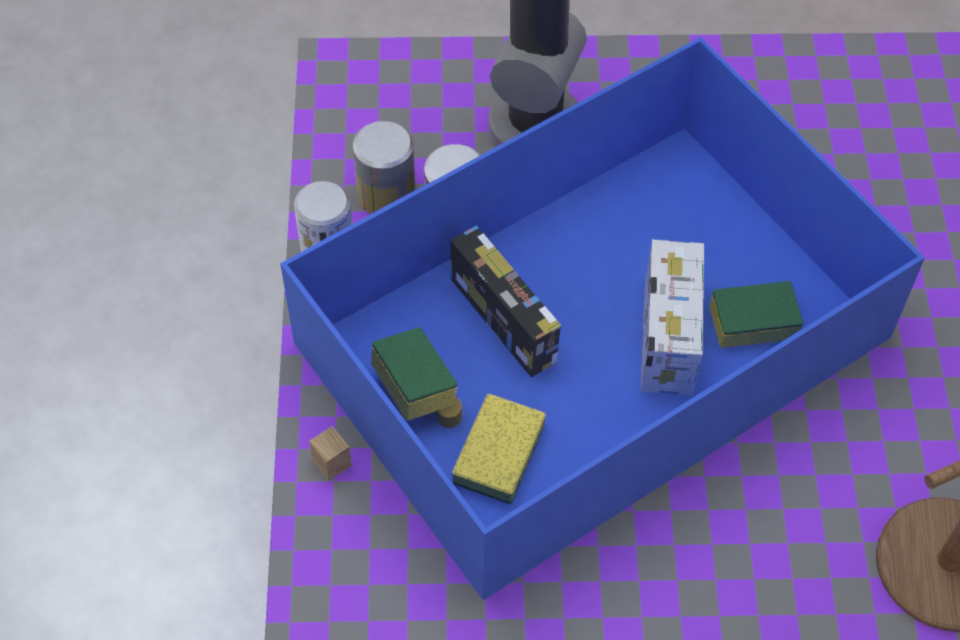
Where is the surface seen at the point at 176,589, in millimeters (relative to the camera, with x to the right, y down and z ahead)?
(-475, 422, 2501)

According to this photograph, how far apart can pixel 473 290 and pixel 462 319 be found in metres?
0.04

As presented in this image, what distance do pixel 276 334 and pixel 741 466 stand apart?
1.14m

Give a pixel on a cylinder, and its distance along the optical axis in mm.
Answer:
(450,415), 1837 mm

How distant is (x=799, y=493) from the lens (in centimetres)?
181.9

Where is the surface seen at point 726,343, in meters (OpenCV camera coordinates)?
(0.294, 0.028, 1.909)

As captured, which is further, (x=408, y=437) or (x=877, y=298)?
(x=877, y=298)

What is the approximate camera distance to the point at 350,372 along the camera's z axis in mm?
1749

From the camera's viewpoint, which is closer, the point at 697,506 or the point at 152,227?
the point at 697,506

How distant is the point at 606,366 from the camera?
190.4 centimetres

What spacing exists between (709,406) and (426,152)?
0.57 m

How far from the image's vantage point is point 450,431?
185.5cm

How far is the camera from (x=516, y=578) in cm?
175.8

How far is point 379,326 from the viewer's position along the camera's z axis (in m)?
1.93

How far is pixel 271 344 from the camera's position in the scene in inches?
108.07

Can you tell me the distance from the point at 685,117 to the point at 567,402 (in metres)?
0.45

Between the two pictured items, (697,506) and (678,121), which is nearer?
(697,506)

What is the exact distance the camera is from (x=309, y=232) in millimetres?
1888
